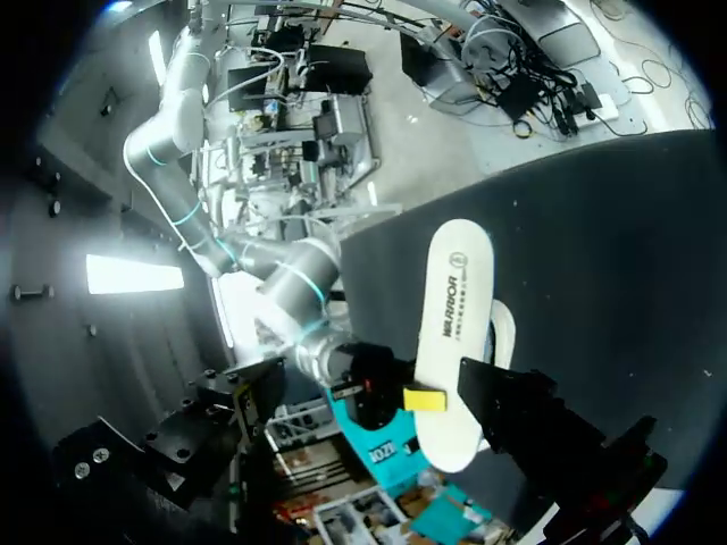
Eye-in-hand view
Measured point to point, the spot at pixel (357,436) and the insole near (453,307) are 0.74 meters apart.
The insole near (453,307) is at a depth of 0.19 meters.
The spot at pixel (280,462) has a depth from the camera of 2.97 meters.
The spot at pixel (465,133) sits 0.98 meters from the camera.
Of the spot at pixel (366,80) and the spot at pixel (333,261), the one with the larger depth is the spot at pixel (366,80).
